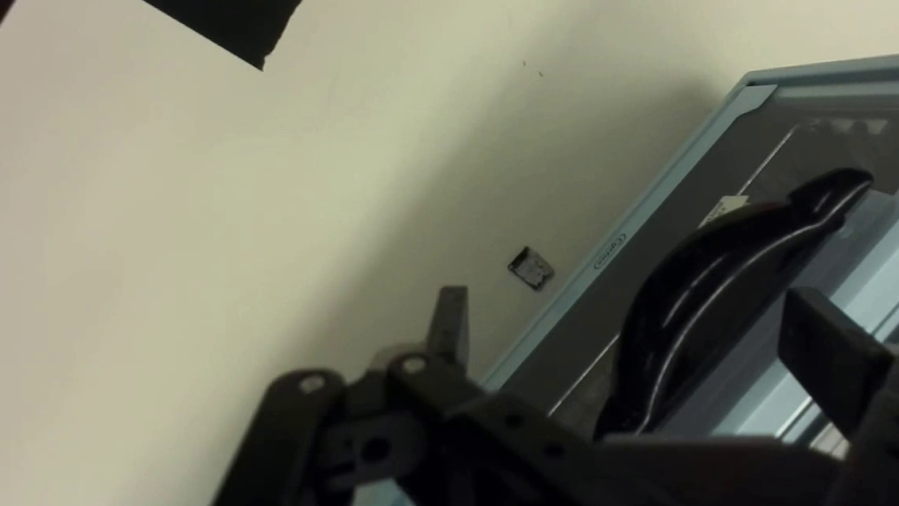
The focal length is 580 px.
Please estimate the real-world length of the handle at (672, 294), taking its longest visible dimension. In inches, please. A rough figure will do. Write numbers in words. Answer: Four inches
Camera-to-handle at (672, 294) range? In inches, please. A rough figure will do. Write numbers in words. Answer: Eight inches
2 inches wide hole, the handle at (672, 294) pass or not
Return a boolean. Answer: True
